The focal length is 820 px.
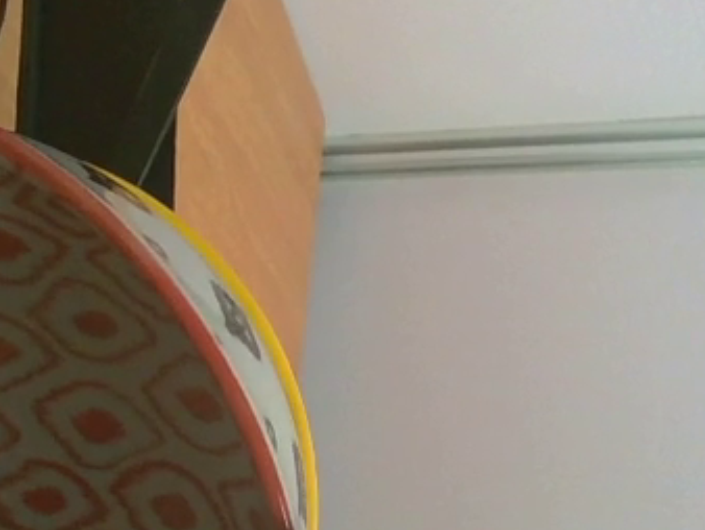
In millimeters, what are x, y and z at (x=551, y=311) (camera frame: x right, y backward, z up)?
(155, -659, -38)

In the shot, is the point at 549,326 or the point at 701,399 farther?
the point at 549,326

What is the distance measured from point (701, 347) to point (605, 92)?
20.6 cm

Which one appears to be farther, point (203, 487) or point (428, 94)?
point (428, 94)

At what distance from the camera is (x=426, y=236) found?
70.5 cm

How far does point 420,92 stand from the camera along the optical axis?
668mm

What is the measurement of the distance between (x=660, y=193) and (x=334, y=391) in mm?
308

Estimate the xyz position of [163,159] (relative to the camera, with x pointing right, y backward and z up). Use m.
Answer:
(-0.051, -0.220, 0.028)

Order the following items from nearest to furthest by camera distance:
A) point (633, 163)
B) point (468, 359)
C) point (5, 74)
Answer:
point (5, 74), point (468, 359), point (633, 163)

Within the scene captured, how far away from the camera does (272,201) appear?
0.550 meters

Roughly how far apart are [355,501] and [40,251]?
531 mm

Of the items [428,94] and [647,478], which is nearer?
[647,478]

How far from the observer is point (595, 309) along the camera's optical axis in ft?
2.147

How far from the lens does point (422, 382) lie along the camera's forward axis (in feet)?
2.133

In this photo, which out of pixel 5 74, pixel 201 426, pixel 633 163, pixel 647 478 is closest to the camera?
pixel 201 426

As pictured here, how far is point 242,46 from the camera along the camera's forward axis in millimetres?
495

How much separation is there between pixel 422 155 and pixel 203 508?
61.9cm

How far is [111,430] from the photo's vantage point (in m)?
0.124

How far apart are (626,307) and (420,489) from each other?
0.213 metres

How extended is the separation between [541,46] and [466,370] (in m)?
0.246

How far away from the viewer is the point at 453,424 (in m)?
0.632

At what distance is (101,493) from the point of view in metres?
0.125

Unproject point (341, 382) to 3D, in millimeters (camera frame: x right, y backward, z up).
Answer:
(-10, -660, -95)
